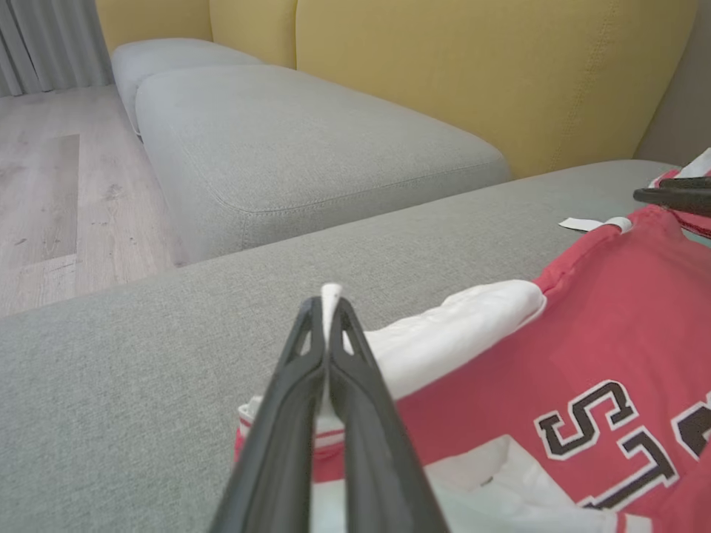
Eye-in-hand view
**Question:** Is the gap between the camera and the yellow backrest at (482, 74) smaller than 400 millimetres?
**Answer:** No

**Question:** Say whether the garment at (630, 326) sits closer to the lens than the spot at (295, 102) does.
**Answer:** Yes

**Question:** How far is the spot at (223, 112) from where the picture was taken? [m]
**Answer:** 0.738 metres

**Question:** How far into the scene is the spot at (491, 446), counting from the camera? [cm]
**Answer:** 17.0 centimetres

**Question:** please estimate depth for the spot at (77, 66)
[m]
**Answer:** 2.547 metres

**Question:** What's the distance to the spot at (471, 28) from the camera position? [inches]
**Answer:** 29.5 inches

